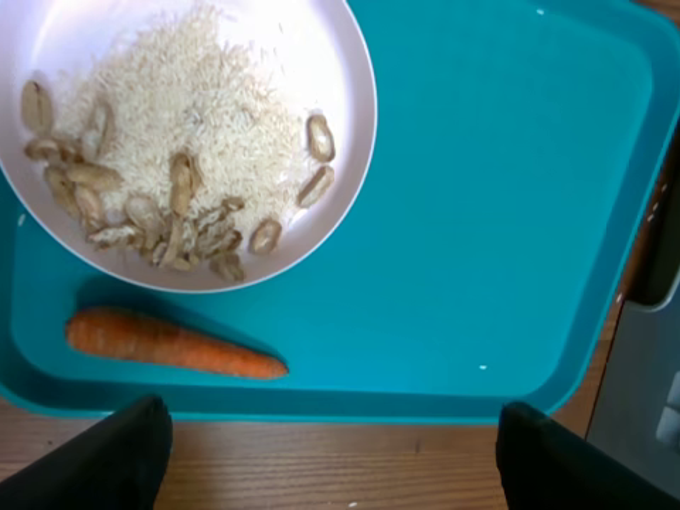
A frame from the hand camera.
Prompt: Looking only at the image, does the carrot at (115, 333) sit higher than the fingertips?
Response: Yes.

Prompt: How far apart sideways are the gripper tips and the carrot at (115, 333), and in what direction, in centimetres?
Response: From here, 11.4 cm to the left.

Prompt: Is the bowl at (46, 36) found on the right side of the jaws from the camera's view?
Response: no

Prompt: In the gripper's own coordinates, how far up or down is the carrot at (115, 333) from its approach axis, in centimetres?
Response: Go 6.9 cm down.

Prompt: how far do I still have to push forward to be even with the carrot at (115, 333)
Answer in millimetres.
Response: 126 mm in the pointing direction.

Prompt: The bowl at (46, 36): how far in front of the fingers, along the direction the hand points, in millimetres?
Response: About 163 mm along the axis.

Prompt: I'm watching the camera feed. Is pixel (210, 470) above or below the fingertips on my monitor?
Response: Pixel (210, 470) appears below the fingertips in the camera image.

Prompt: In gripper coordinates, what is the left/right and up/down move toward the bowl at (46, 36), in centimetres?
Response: You'd move 13.3 cm to the left and 7.1 cm up.

